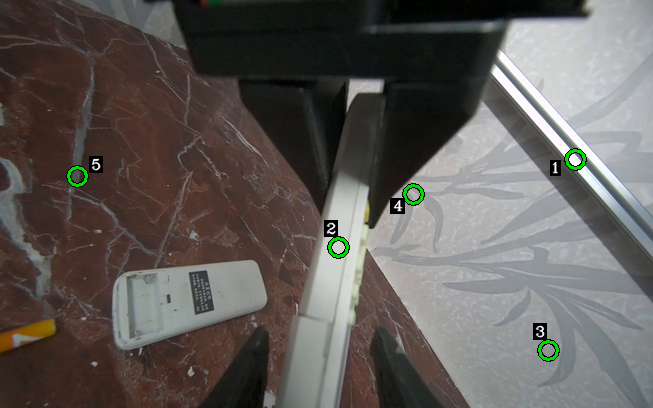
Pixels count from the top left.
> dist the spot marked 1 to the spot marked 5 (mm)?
650 millimetres
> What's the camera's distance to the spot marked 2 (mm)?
76 millimetres
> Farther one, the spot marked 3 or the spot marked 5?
The spot marked 3
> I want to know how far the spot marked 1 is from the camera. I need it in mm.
364 millimetres
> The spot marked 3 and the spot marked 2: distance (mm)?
622 millimetres
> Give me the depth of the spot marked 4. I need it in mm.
522 millimetres
